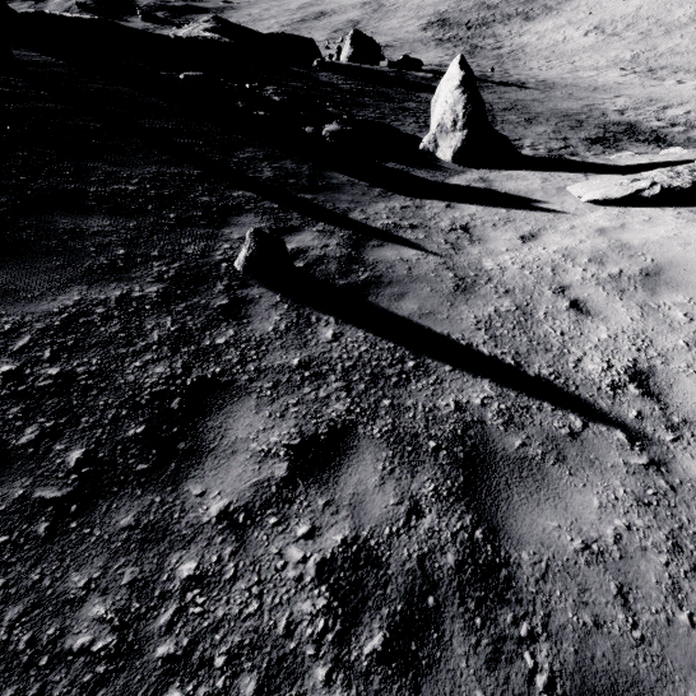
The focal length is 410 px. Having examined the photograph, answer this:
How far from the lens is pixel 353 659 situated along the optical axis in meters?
2.02

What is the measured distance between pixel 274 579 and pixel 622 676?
183 cm

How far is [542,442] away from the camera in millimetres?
3413

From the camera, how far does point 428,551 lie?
253 centimetres

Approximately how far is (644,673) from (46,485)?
3.41 m

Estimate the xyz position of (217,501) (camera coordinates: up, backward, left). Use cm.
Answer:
(-96, -252, 82)

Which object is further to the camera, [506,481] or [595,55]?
[595,55]

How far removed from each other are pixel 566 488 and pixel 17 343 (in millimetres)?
4368

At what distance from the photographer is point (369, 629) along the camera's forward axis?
84.3 inches

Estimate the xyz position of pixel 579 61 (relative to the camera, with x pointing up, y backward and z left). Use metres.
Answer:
(35.45, -51.51, -28.43)

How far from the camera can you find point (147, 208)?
18.4ft

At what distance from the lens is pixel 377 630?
7.03 ft

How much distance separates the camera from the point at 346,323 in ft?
14.3

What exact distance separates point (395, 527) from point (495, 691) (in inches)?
34.6

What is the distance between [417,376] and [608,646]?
7.13 feet

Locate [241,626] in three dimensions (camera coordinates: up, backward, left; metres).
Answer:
(-1.39, -2.03, 0.54)

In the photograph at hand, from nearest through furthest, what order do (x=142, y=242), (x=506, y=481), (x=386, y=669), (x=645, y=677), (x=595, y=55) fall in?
(x=386, y=669), (x=645, y=677), (x=506, y=481), (x=142, y=242), (x=595, y=55)

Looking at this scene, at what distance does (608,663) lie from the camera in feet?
7.27

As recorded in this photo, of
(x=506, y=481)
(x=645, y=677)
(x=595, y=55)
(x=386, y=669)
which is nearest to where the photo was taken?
(x=386, y=669)

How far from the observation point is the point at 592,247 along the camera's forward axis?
21.0 feet

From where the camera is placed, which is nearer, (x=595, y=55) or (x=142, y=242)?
(x=142, y=242)

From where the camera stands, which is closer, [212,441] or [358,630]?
[358,630]

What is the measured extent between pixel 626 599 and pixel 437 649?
1.22 m
